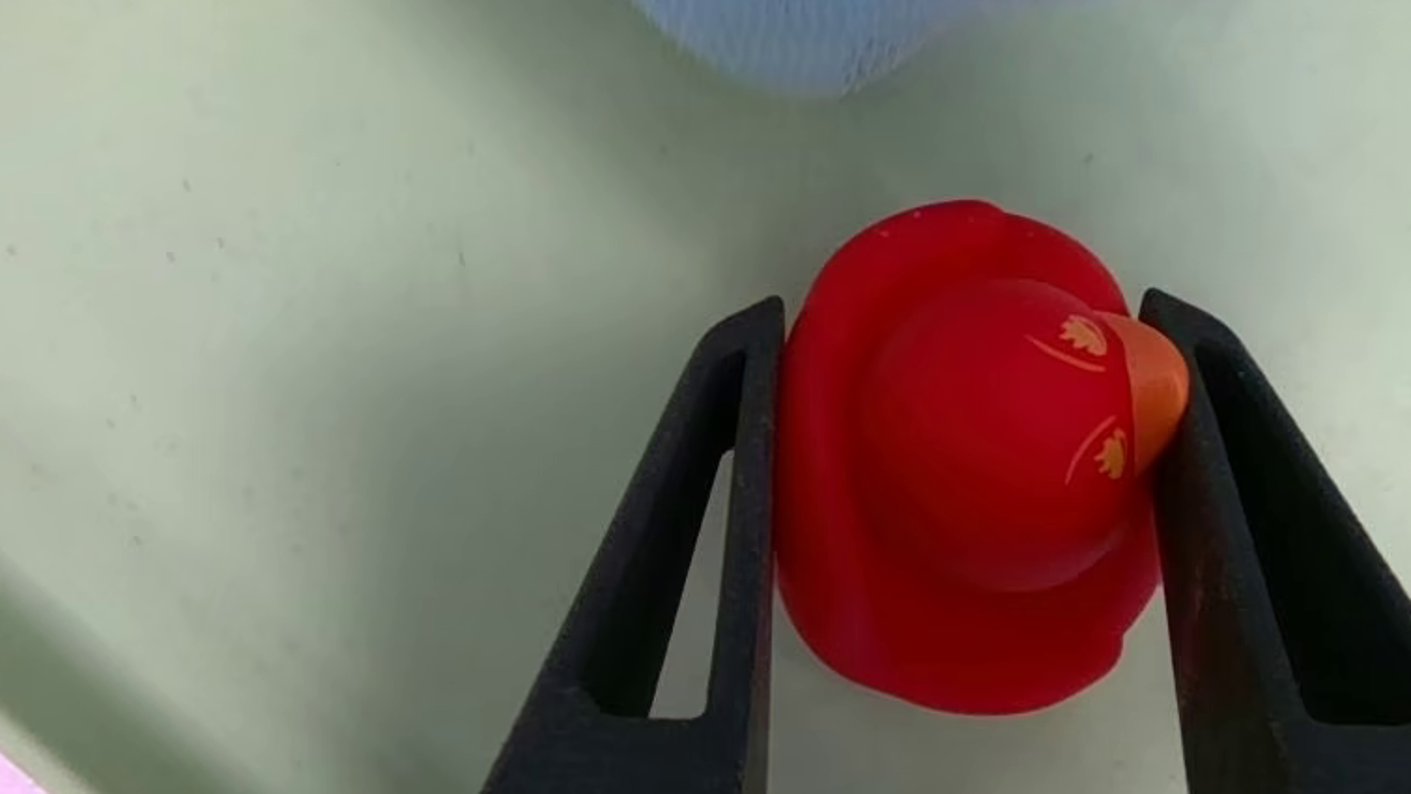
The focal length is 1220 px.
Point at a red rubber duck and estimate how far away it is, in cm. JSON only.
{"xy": [983, 398], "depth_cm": 10.0}
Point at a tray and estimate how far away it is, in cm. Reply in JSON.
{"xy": [212, 221], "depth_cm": 13.3}
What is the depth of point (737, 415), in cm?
11.3
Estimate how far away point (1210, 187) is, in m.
0.150
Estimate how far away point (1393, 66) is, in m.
0.155
